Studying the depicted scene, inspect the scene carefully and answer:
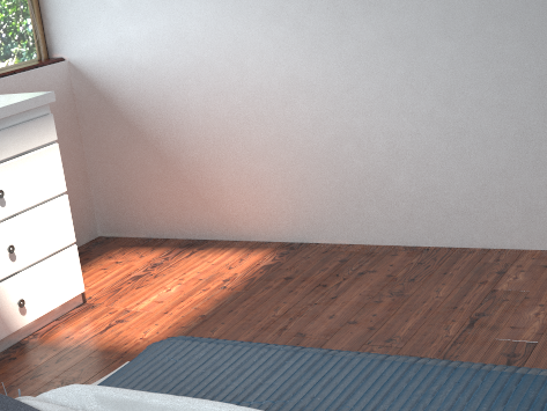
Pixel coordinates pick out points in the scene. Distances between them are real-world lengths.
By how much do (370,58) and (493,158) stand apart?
63cm

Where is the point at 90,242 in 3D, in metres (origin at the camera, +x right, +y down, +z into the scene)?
(-0.91, 0.18, 5.02)

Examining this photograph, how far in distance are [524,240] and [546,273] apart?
0.29 meters

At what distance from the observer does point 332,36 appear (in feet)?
13.7

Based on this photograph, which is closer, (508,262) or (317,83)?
(508,262)

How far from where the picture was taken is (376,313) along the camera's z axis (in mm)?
3629

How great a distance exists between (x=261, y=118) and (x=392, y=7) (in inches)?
31.5

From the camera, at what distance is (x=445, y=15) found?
3905 millimetres

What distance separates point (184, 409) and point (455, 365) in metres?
0.67

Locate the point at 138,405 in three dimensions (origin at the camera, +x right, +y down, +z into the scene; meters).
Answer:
(-0.30, 0.43, 2.25)

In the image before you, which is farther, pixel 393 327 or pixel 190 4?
pixel 190 4

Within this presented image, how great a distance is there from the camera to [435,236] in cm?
422

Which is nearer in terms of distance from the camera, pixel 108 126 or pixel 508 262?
pixel 508 262

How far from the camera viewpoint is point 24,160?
380 cm

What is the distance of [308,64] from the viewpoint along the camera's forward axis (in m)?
4.26

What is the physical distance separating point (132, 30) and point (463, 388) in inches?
111

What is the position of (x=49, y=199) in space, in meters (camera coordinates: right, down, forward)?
(-0.88, -0.02, 3.95)

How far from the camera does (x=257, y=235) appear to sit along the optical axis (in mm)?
4642

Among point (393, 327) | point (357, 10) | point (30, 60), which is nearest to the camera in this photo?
point (393, 327)

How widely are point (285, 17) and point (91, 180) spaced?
141 centimetres

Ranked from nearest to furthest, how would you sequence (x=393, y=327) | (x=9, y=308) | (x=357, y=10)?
(x=393, y=327) < (x=9, y=308) < (x=357, y=10)

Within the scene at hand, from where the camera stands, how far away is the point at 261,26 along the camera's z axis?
431 centimetres

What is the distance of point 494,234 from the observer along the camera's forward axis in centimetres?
409
